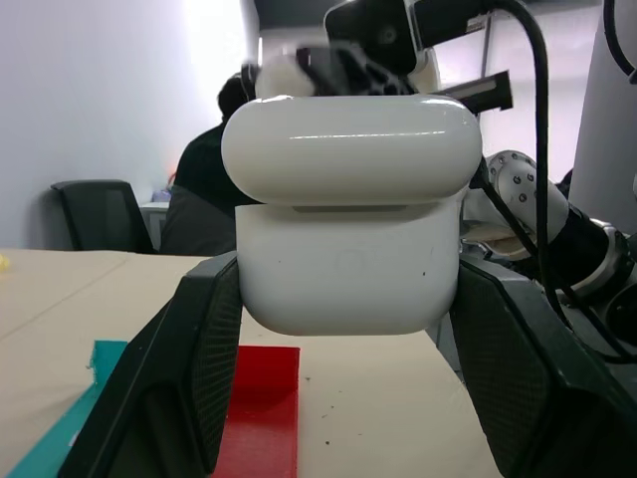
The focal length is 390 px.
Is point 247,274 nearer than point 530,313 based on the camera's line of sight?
No

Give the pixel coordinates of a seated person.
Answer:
(203, 189)

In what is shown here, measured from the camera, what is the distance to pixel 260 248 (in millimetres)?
85

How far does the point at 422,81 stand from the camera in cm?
20.3

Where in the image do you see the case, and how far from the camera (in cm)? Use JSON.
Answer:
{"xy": [348, 239], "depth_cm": 8.3}

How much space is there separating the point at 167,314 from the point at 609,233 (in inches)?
12.46

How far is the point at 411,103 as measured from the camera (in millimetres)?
76

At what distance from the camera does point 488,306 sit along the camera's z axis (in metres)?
0.074

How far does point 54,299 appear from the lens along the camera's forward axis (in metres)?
0.475

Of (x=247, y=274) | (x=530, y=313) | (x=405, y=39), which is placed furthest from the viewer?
(x=405, y=39)

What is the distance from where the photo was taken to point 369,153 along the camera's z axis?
0.072 metres

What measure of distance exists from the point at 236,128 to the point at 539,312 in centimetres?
6.4

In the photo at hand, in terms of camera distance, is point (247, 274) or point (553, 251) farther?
point (553, 251)

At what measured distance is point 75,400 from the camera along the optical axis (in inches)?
10.63

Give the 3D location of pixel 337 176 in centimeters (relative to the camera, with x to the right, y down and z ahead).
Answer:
(0.4, -1.2, 7.4)

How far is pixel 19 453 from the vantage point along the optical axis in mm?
221

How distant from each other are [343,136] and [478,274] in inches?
1.54

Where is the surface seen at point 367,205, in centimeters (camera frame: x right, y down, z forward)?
(1.1, -0.8, 8.3)

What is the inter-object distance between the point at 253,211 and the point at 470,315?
0.051 metres
